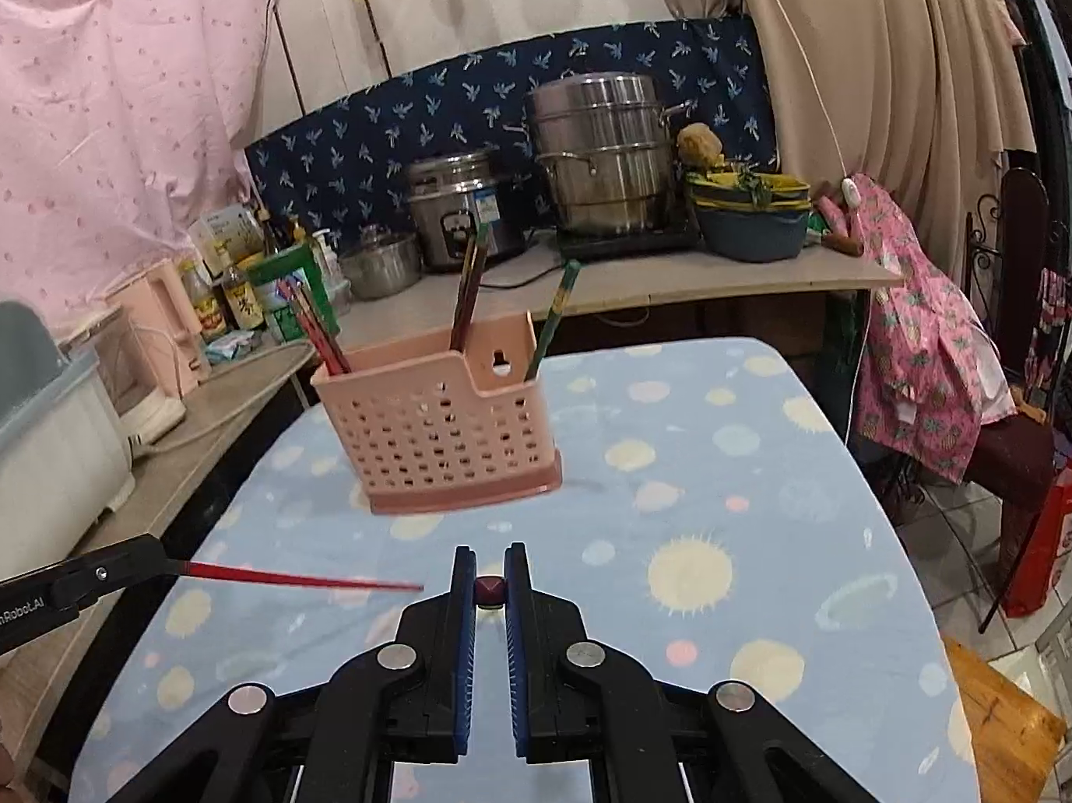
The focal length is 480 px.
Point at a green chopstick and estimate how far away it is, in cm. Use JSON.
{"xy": [573, 266], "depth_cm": 28.2}
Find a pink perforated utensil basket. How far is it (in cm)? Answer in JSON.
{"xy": [439, 428], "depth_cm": 38.8}
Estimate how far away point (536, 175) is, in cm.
111.4
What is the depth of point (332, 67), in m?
1.019
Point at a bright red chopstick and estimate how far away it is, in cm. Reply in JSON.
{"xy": [378, 586], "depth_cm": 37.2}
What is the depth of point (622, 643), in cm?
28.0
